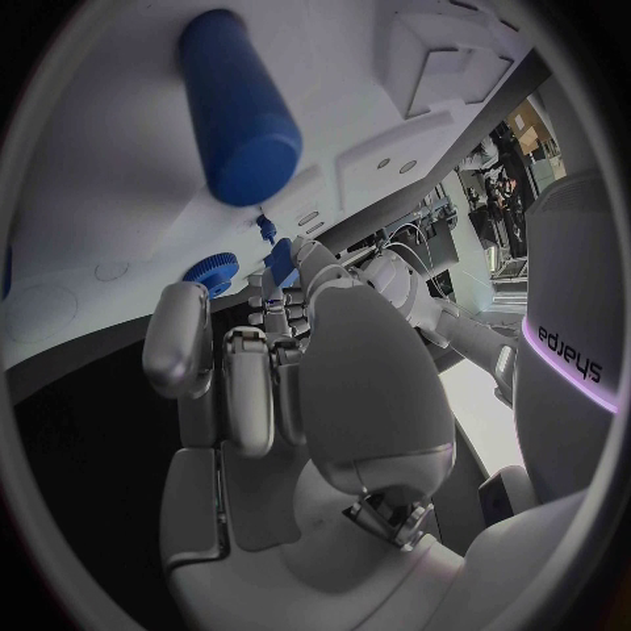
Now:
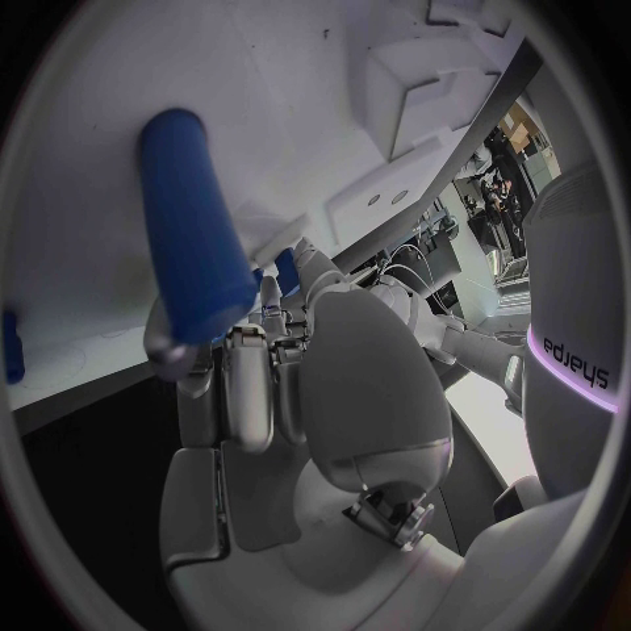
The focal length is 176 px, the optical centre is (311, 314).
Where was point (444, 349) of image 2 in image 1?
[439, 331]
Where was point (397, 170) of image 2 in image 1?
[409, 135]
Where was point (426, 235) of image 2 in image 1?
[426, 221]
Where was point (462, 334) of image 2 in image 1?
[456, 319]
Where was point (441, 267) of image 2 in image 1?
[439, 254]
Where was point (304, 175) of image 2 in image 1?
[321, 120]
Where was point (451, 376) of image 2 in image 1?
[445, 362]
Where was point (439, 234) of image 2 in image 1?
[440, 222]
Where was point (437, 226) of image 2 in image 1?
[437, 214]
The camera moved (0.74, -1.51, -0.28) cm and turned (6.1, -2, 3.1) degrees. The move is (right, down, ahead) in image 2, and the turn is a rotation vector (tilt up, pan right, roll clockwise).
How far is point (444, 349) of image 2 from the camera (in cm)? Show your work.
Same point in image 1: (439, 331)
Lens distortion: too large to triangulate
Depth by eye: about 42.0 cm
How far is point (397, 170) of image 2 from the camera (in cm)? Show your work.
Same point in image 1: (409, 135)
Lens distortion: too large to triangulate
Depth by eye: about 11.0 cm
